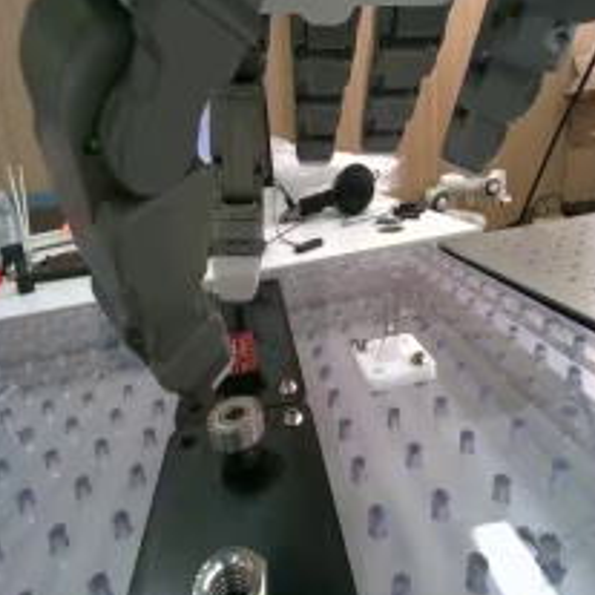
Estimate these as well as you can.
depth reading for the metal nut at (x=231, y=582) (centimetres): 10.4
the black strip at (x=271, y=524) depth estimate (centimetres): 13.7
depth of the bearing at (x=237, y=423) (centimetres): 15.8
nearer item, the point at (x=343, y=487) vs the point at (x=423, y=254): point at (x=343, y=487)
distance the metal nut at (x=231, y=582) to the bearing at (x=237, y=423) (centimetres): 5.8
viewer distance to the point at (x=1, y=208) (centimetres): 102.7
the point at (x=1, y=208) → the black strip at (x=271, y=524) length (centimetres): 119.6
